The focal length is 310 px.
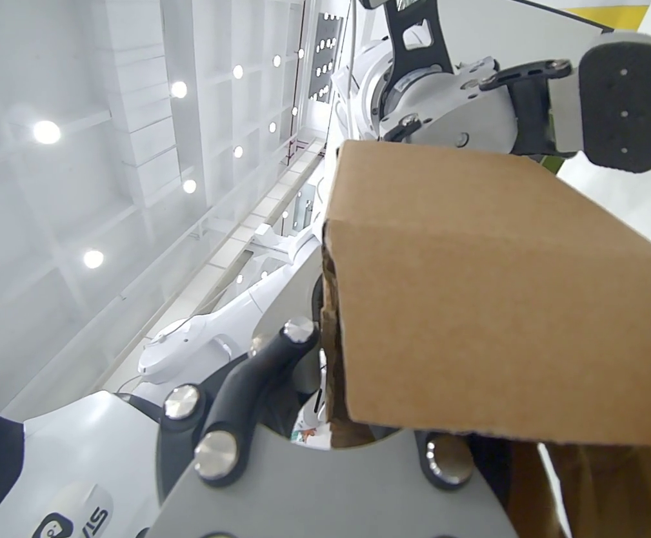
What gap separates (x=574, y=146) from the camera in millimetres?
126

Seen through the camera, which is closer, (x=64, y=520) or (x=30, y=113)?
(x=64, y=520)

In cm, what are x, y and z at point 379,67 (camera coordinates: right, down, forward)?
(4.0, -15.3, 21.2)

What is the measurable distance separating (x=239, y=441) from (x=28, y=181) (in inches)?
168.66

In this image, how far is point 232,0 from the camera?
13.021 feet

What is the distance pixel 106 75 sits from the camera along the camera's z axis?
10.907 ft

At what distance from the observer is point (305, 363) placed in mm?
84

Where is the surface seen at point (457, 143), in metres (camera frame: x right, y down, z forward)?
(0.070, -0.067, 0.151)

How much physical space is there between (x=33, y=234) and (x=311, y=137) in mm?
4894

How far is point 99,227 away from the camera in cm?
383.1

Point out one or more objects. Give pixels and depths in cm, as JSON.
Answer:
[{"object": "carton", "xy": [497, 302], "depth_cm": 5.2}]

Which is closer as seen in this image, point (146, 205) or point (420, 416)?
point (420, 416)

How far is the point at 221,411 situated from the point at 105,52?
465.0cm

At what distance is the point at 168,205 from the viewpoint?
4652mm

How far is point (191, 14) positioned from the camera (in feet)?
11.671

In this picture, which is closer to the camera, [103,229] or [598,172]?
[598,172]

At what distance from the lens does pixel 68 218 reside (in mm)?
3492

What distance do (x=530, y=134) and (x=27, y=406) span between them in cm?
520.0
